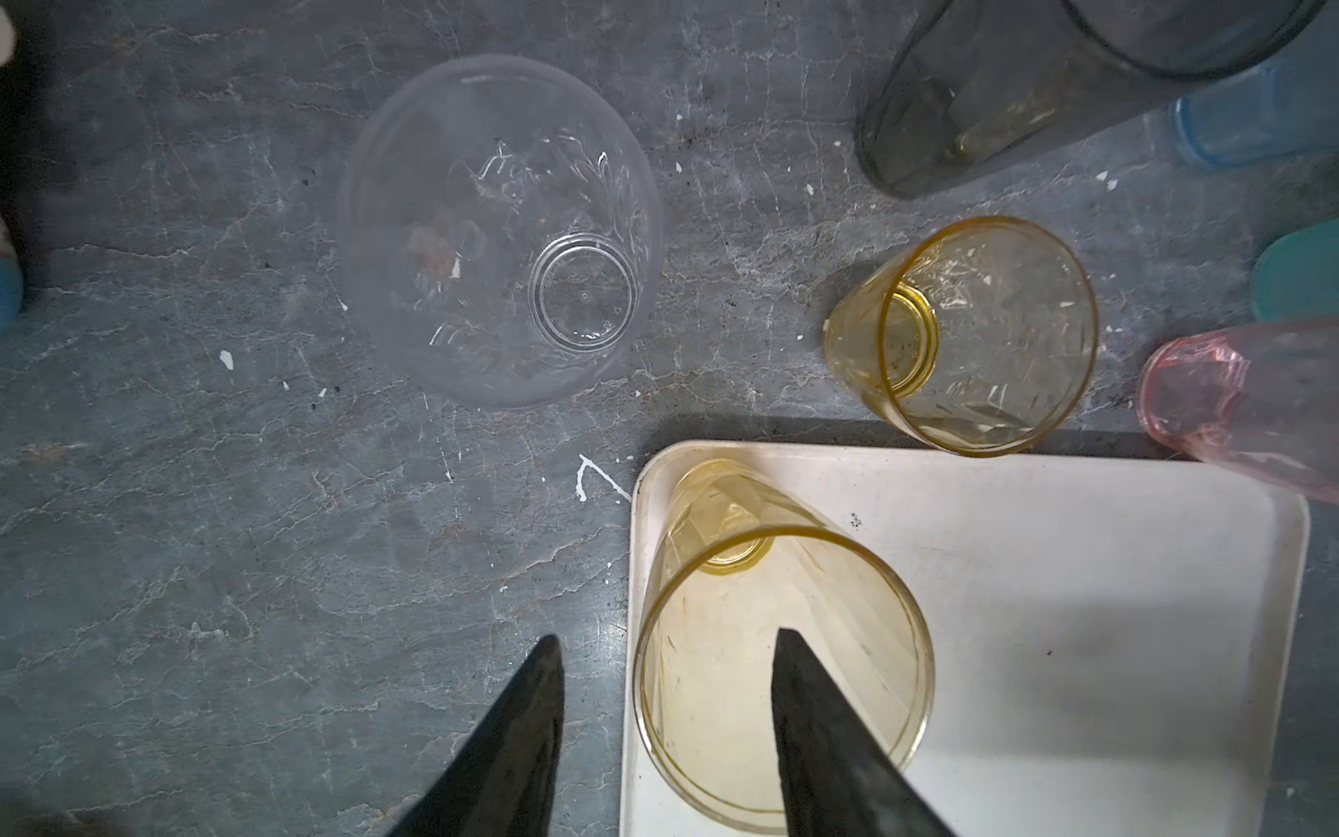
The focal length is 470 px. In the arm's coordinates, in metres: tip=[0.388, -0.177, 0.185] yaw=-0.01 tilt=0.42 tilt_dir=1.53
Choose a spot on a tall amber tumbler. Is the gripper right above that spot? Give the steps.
Tall amber tumbler: pixel (755, 568)
Spot straight below the gripper: (663, 594)
Error right in the image ≈ 0.054 m
Error up in the image ≈ -0.047 m (measured in the arm's xy plane; from this camera angle, the point appears above the landing spot)
Image right, in the arm's axes = (cos(yaw), sin(yaw)) = (cos(-0.01), sin(-0.01)) = (1.000, -0.010)
Image up, in the arm's axes = (-sin(yaw), cos(yaw)) = (0.010, 1.000)
Move = error right × image right + error up × image up = 0.054 × (1.000, -0.010) + (-0.047) × (0.010, 1.000) = (0.054, -0.048) m
Target = tip + move = (0.388, -0.177) + (0.054, -0.048) = (0.442, -0.225) m
Distance to move = √(0.054² + (-0.048)²) = 0.072 m
Lined up (within 0.02 m)? 0.072 ≥ 0.02, so no
